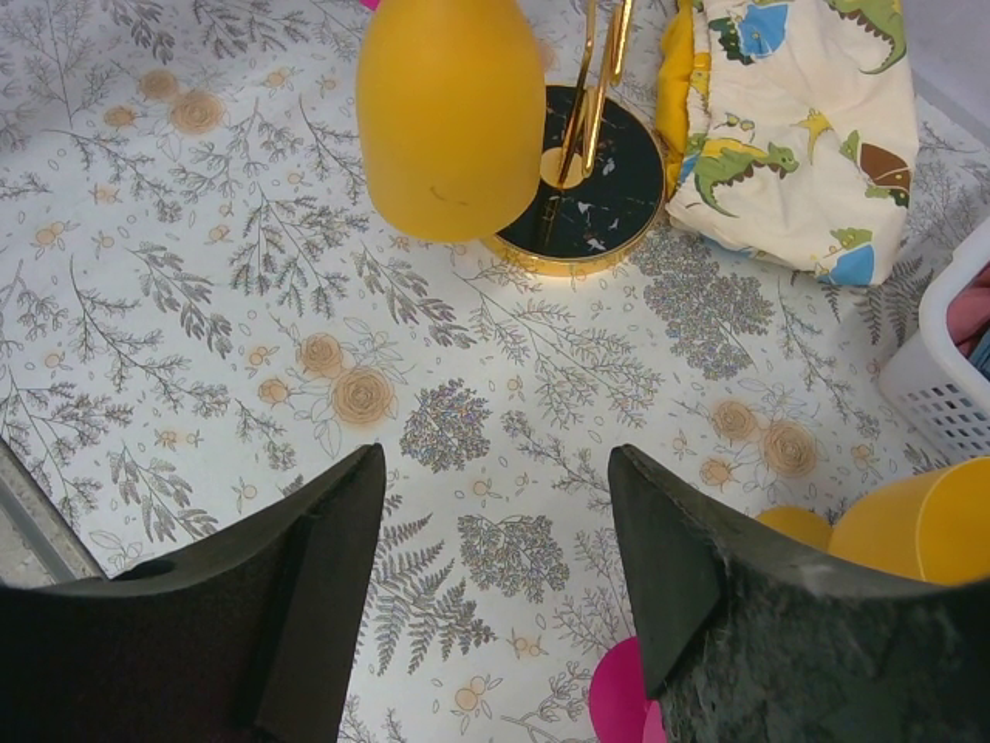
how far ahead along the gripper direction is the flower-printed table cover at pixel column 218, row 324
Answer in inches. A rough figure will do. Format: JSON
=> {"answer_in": 8}
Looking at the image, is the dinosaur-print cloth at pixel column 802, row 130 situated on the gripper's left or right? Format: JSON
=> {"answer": "right"}
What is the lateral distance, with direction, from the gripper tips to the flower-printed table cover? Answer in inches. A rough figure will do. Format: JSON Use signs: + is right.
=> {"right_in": -7}
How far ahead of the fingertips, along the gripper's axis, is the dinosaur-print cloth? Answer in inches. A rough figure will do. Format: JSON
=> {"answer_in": 13}
